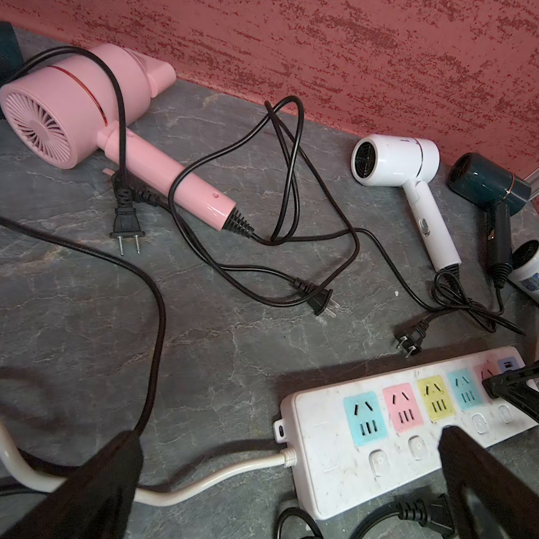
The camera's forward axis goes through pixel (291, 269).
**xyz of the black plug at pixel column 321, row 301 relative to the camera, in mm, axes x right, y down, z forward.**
(32, 29, 308)

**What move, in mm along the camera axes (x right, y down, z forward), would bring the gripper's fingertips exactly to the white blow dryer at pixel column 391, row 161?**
(138, -189, 321)

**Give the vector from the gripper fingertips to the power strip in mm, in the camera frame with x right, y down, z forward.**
(57, 68, 148)

